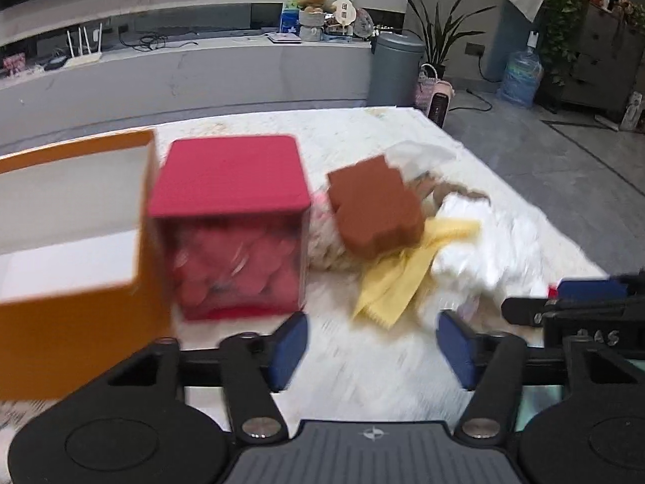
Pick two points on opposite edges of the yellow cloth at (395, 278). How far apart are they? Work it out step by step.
Actual size ≈ 12.9 cm
Endpoints: (360, 316), (454, 217)
Size in the image = √((454 - 360)² + (316 - 217)²) = 137 px
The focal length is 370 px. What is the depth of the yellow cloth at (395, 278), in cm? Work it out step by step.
Distance = focal length · actual size / size in the image = 370 · 12.9 / 137 = 34.8 cm
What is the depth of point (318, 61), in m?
1.68
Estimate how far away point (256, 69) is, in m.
1.58
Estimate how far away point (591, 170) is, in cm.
178.0
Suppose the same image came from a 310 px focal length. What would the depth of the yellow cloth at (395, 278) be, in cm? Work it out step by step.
Distance = focal length · actual size / size in the image = 310 · 12.9 / 137 = 29.2 cm
